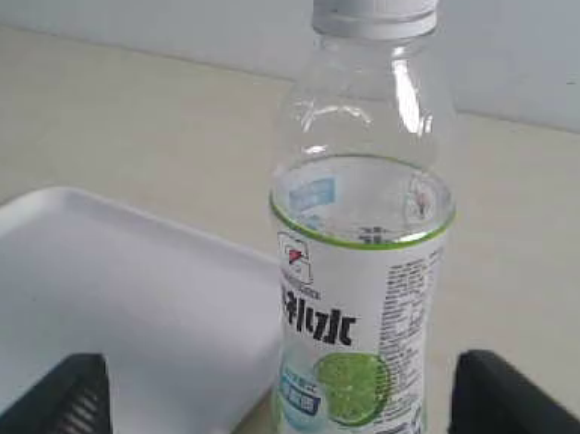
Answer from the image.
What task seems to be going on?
The gripper seems to be lining up to grasp the bottle.

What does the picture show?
A clear plastic bottle with a white cap and a lime on its label stands beside a white tray, with dark gripper fingers at the lower edges.

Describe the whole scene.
A clear plastic bottle with a white cap stands upright on a light tan surface, and its label shows a green lime slice and dark Chinese characters. A white tray with rounded corners lies to the left. Two dark, blurry gripper fingers reach in from the bottom corners, in front of a pale background.

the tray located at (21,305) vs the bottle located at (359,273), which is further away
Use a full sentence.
Of the tray located at (21,305) and the bottle located at (359,273), the one farther from the camera is the tray.

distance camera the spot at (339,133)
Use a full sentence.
In camera coordinates, the spot at (339,133) has a depth of 25.0 centimeters.

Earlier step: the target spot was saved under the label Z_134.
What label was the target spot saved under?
The target spot was saved under the label Z_134.

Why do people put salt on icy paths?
Salt lowers the freezing point of water, which helps the ice melt.

